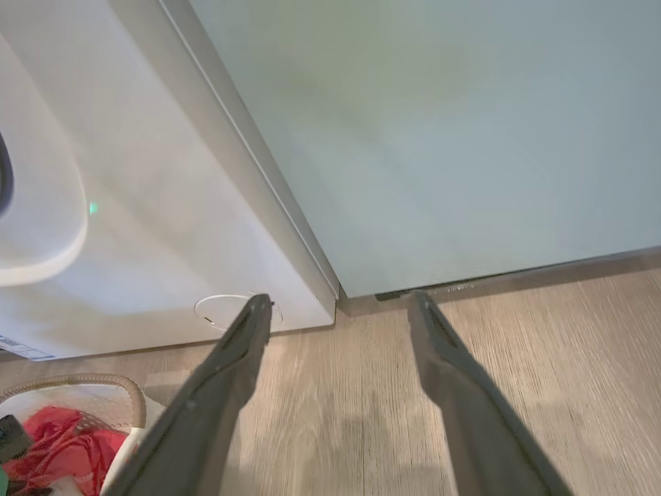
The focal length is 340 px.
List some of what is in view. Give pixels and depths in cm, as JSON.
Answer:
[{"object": "white washing machine", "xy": [158, 206], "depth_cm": 27.9}, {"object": "pale teal cabinet", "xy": [481, 137], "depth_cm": 23.2}]

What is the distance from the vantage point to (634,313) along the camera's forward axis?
1.241 ft

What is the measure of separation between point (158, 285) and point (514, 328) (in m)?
0.428

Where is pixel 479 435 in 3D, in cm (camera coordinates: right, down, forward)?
(2.8, 3.5, 6.1)

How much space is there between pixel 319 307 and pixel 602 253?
32.1 centimetres

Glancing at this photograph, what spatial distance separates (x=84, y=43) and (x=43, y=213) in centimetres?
21.2

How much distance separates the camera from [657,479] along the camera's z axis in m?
0.284

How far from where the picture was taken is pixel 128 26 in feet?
0.576

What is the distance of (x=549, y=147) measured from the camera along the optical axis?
238mm

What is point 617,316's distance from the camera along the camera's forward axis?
38.2 cm

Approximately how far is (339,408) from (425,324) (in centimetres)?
37.5

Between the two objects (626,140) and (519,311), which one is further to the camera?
(519,311)

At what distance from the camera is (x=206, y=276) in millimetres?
365

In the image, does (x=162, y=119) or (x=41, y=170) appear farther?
(x=41, y=170)

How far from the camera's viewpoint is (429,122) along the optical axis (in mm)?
222

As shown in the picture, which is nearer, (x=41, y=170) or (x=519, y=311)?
(x=41, y=170)

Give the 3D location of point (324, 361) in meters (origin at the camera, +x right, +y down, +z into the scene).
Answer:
(-0.008, 0.156, 0.459)

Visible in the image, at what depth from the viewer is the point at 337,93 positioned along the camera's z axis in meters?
0.207
